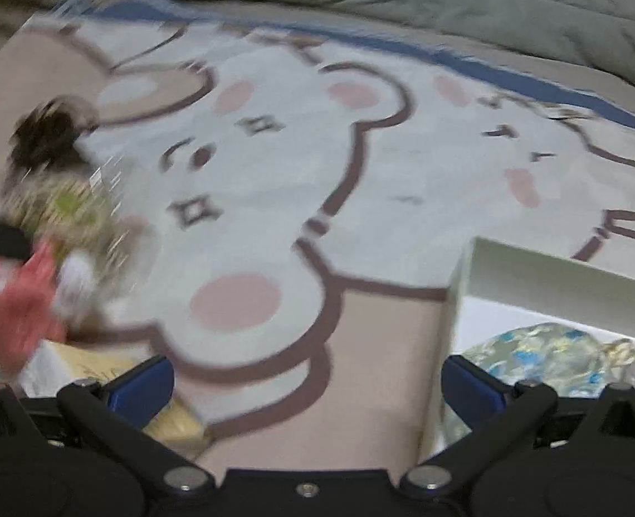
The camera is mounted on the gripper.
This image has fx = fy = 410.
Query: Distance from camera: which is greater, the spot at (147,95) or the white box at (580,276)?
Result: The spot at (147,95).
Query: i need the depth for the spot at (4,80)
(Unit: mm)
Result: 359 mm.
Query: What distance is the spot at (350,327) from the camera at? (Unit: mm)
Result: 227 mm.
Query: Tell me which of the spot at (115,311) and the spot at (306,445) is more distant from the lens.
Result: The spot at (115,311).
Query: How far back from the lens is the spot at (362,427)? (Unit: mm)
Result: 193 mm.
